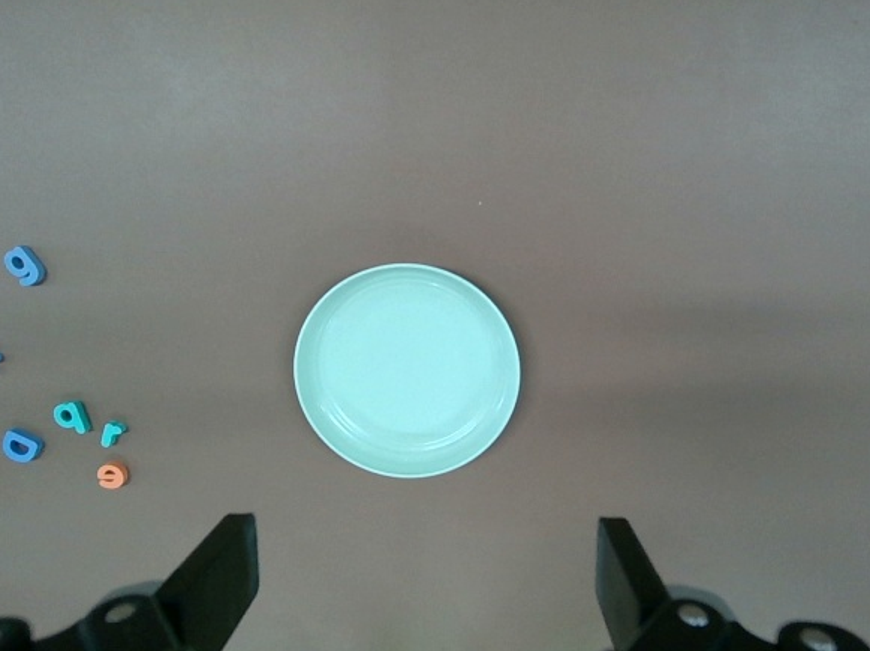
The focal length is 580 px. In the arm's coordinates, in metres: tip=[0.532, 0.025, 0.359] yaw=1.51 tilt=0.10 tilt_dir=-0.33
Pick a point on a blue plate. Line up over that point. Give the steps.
Blue plate: pixel (405, 353)
Going straight down, the gripper lands at: (464, 303)
Gap right in the image ≈ -0.055 m
Gap up in the image ≈ -0.047 m
Image right, in the arm's axes = (cos(yaw), sin(yaw)) = (cos(1.51), sin(1.51)) = (0.061, 0.998)
Image up, in the arm's axes = (-sin(yaw), cos(yaw)) = (-0.998, 0.061)
Move = gap right × image right + gap up × image up = -0.055 × (0.061, 0.998) + (-0.047) × (-0.998, 0.061) = (0.044, -0.058) m
Goal = tip + move = (0.532, 0.025) + (0.044, -0.058) = (0.576, -0.033) m
Length of the move = √(0.044² + (-0.058)²) = 0.073 m
Lined up before moving (within 0.02 m)? 0.073 ≥ 0.02, so no
